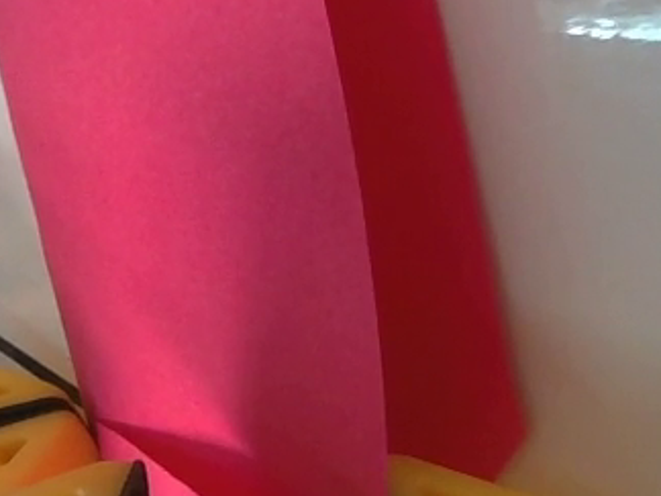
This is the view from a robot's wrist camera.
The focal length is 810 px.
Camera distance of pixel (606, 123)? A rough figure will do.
about 0.08 m
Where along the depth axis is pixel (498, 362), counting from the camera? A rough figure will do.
about 0.09 m
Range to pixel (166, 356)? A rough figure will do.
about 0.12 m
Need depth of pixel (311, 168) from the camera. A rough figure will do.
about 0.09 m
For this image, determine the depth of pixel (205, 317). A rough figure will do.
about 0.11 m
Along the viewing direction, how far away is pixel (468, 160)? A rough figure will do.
about 0.09 m
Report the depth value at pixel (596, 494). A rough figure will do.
about 0.09 m
